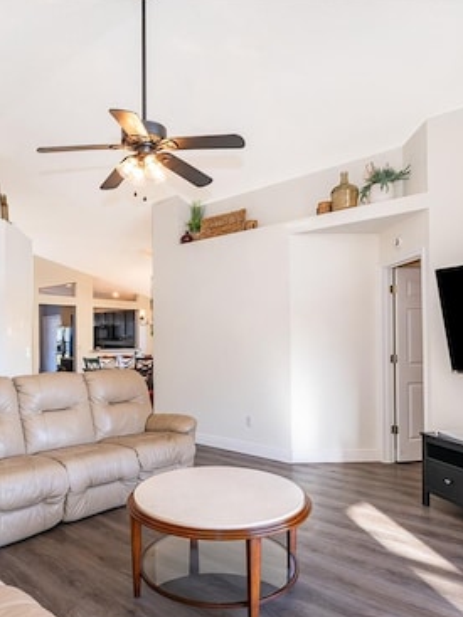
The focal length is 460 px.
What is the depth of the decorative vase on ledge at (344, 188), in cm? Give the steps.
Edge pixels: (344, 171), (344, 209)
True span ≈ 36.1 cm
Span in pixels = 209 − 171 = 38 px
Depth = focal length × true span ÷ span in pixels = 460 × 36.1 ÷ 38 = 437.0 cm
